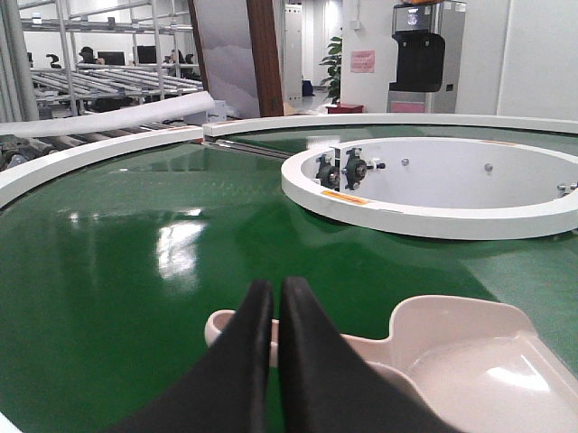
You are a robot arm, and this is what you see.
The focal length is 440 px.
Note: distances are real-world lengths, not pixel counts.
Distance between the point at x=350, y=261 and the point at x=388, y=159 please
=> About 642 mm
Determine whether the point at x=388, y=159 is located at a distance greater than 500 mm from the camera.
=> Yes
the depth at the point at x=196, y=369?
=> About 73 mm
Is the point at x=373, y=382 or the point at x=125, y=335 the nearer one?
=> The point at x=373, y=382
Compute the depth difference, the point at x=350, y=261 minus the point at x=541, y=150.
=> About -428 mm
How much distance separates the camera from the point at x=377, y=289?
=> About 494 mm
